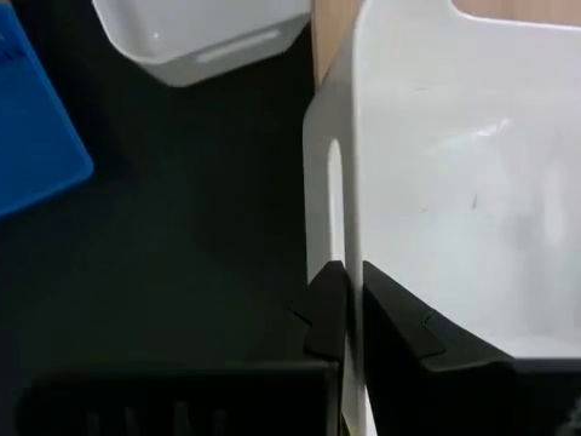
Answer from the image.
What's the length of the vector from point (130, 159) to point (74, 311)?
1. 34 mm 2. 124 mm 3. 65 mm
2.
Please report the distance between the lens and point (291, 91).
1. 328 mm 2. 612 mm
1.
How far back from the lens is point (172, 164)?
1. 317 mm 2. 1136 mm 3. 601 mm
1.
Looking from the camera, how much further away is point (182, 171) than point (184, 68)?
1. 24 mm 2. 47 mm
2.
